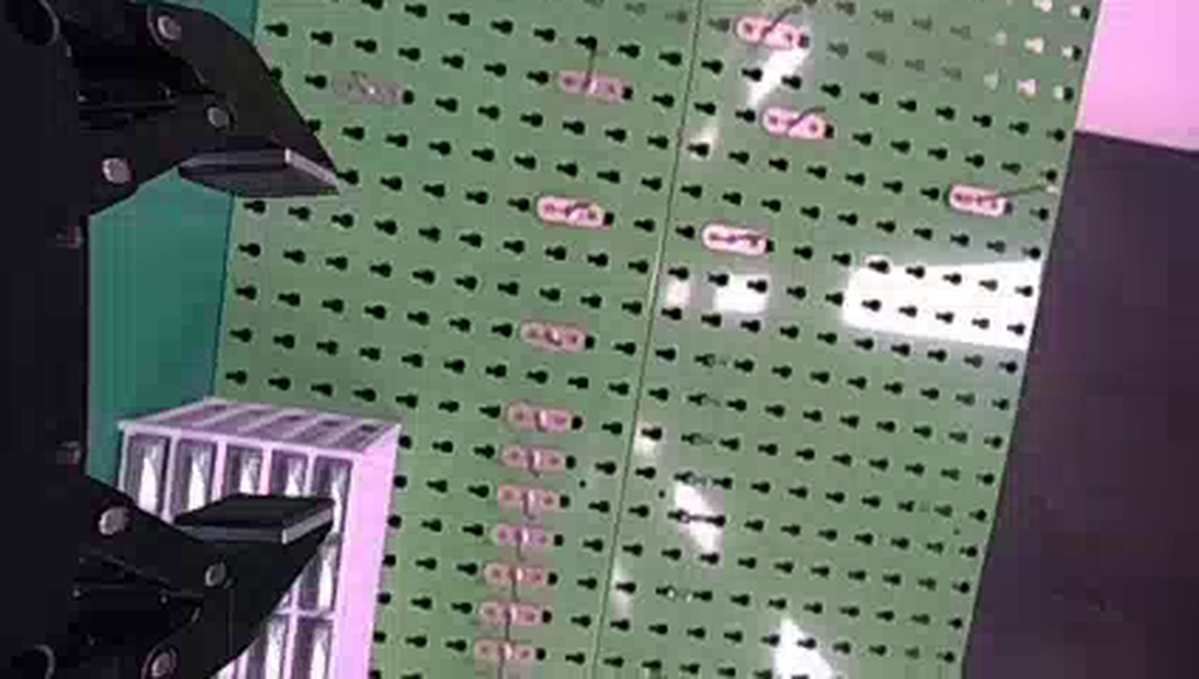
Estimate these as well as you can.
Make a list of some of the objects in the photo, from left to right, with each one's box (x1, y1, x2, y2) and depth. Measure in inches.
- green metal pegboard: [218, 0, 1094, 679], 29.3 in
- pink pegboard hook: [334, 71, 404, 108], 27.2 in
- pink pegboard hook: [478, 603, 546, 628], 29.8 in
- pink pegboard hook: [484, 563, 551, 588], 29.5 in
- pink pegboard hook: [492, 523, 554, 552], 29.5 in
- pink pegboard hook: [495, 484, 563, 515], 29.2 in
- pink pegboard hook: [501, 444, 566, 472], 29.1 in
- pink pegboard hook: [506, 402, 574, 433], 29.0 in
- pink pegboard hook: [520, 323, 588, 354], 28.7 in
- pink pegboard hook: [537, 195, 611, 229], 28.4 in
- pink pegboard hook: [557, 71, 628, 102], 28.0 in
- pink pegboard hook: [701, 224, 769, 257], 29.0 in
- pink pegboard hook: [735, 11, 809, 51], 28.4 in
- pink pegboard hook: [764, 108, 831, 141], 28.9 in
- pink pegboard hook: [947, 184, 1010, 218], 29.8 in

